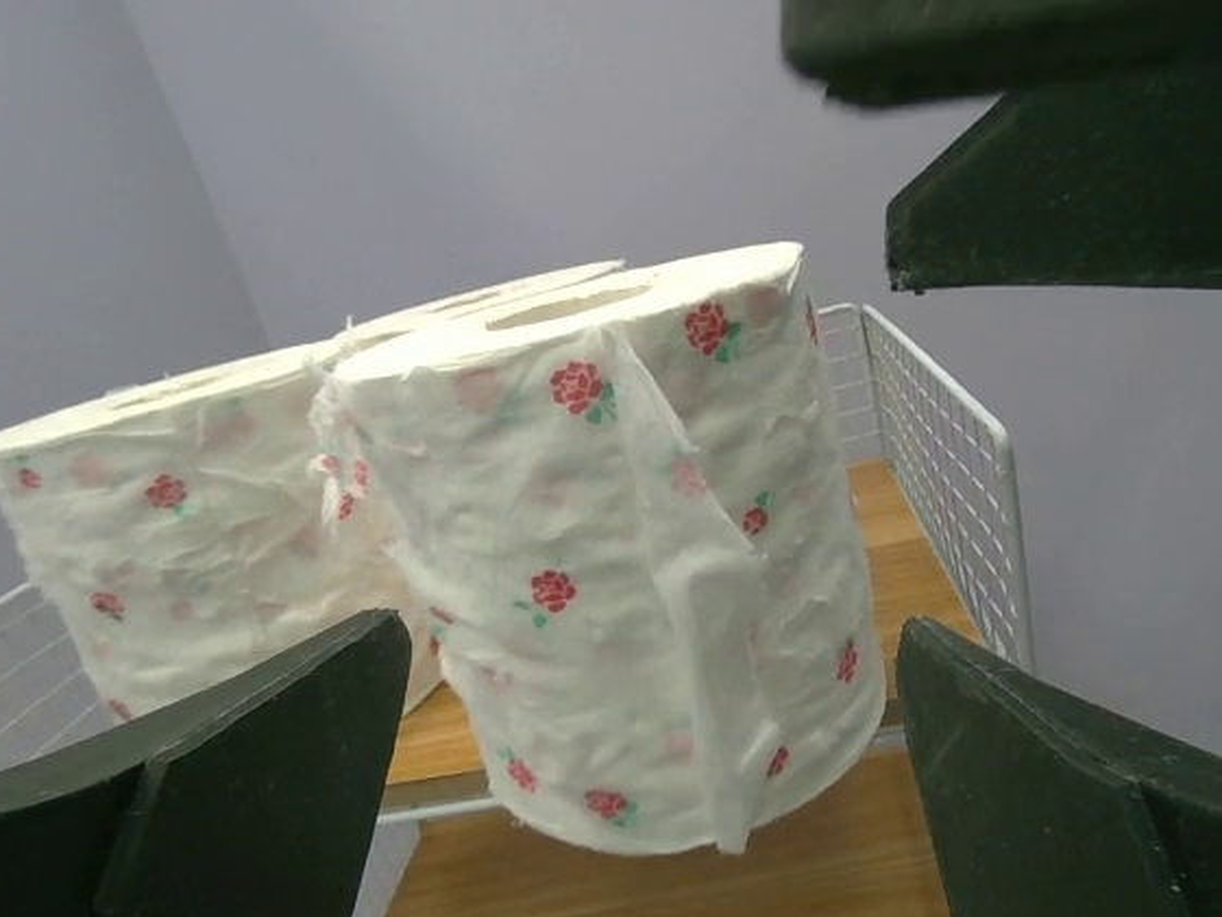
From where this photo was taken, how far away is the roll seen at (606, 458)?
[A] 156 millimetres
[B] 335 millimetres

[A] 156 millimetres

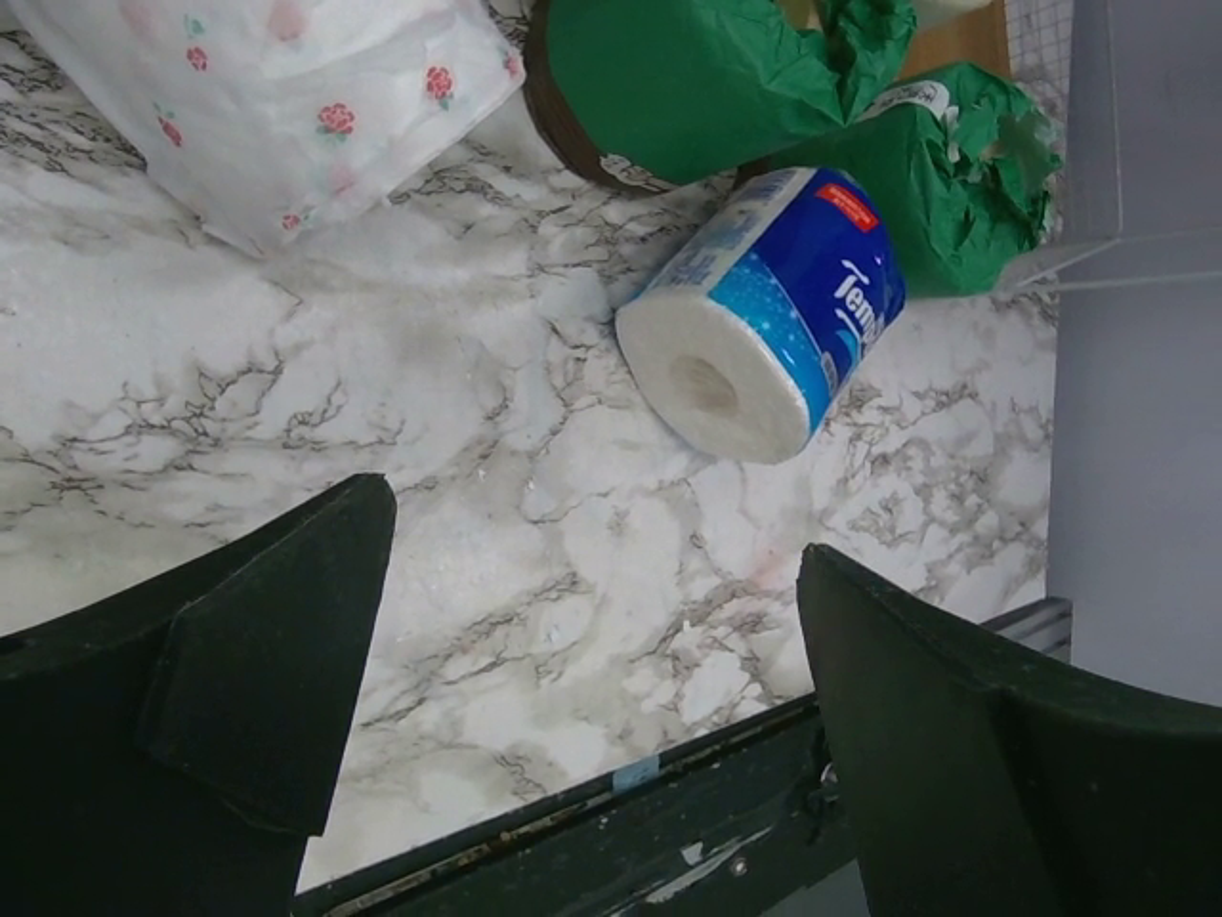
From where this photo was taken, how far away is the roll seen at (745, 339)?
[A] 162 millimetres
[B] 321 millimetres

[B] 321 millimetres

